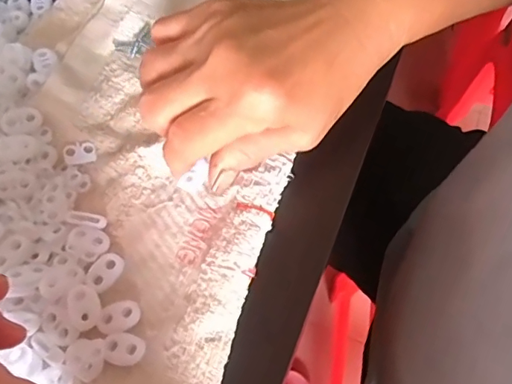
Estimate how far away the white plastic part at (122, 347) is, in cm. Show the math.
Endpoints: (104, 349), (145, 349)
Physical size ≈ 2.1 cm
Size in pixels = 145 - 104 = 41 px
Focal length ≈ 480 px
Distance from the camera = focal length * physical size / size in pixels = 480 * 2.1 / 41 = 24.6 cm
